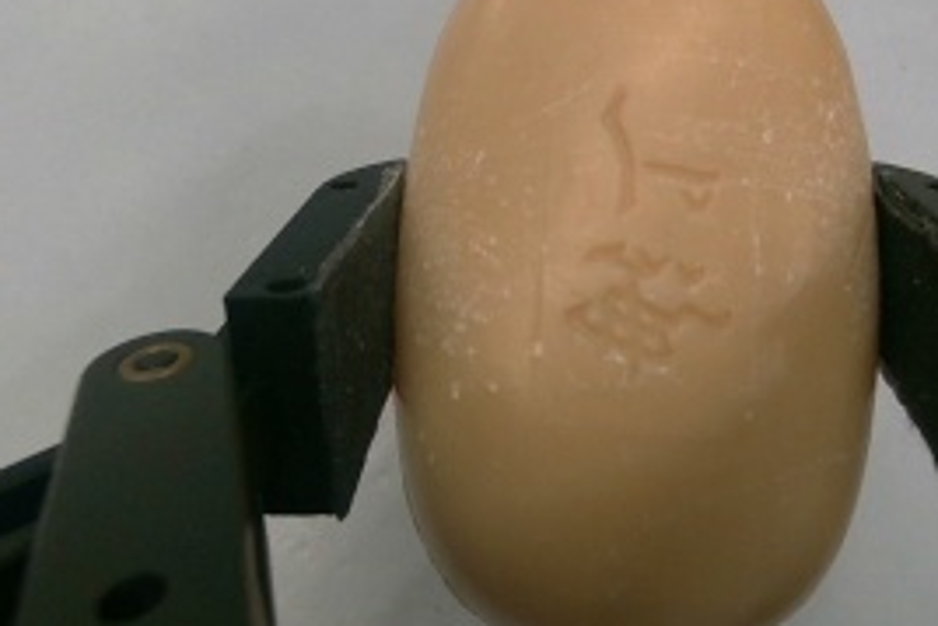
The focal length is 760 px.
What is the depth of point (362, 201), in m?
0.09
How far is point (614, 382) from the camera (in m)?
0.07
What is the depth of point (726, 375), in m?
0.07
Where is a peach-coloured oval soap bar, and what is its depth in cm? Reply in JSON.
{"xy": [638, 271], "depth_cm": 7.6}
